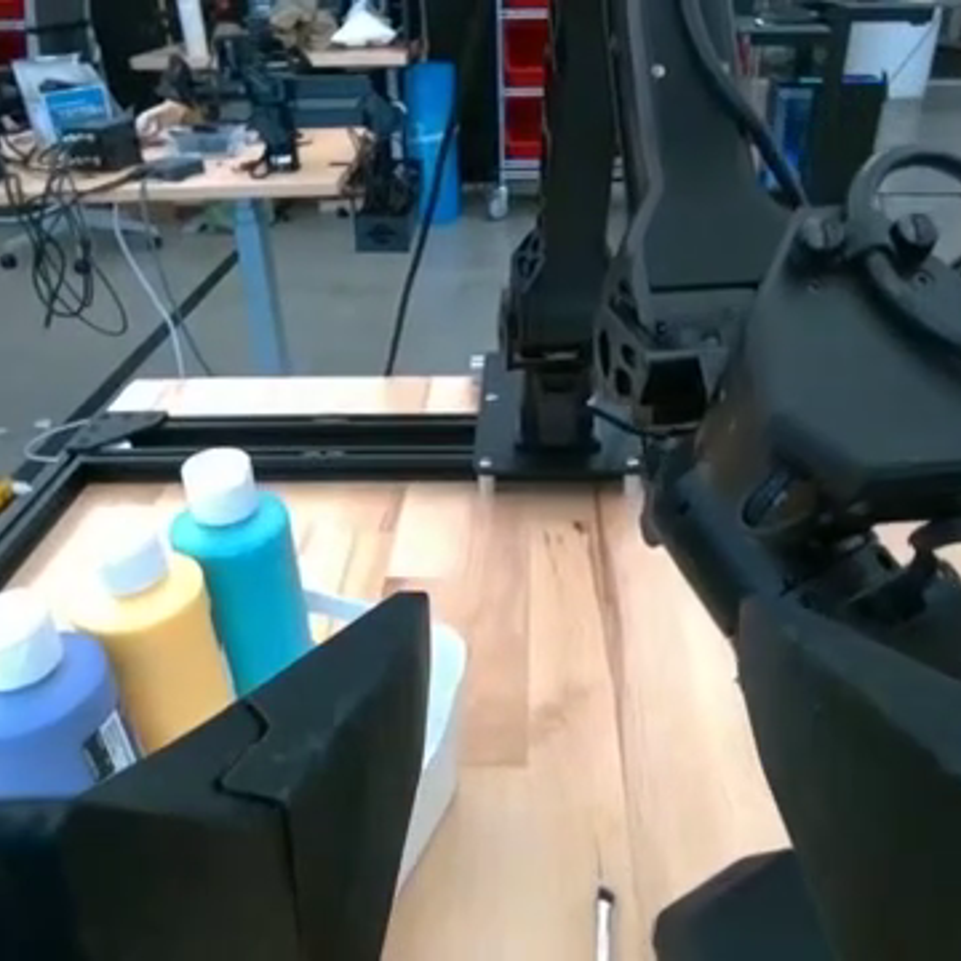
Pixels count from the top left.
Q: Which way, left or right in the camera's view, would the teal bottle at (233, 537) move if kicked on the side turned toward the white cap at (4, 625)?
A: right
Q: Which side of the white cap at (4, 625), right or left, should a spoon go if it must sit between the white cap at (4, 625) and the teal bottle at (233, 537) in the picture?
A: right
